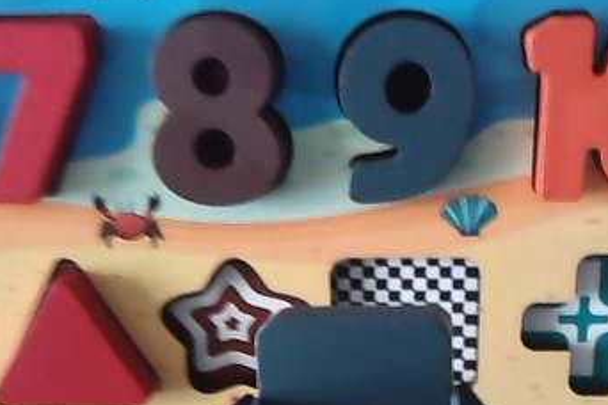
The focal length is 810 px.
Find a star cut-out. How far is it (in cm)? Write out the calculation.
Location: (217, 318)
Edge pixels: (188, 377), (256, 275)
Size in pixels = √((256 - 188)² + (377 - 275)²) = 123 px
True size ≈ 3.2 cm
Distance from the camera = focal length × true size / size in pixels = 810 × 3.2 / 123 = 21.1 cm
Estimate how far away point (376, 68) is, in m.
0.168
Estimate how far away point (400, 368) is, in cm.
11.5
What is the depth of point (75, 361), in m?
0.192
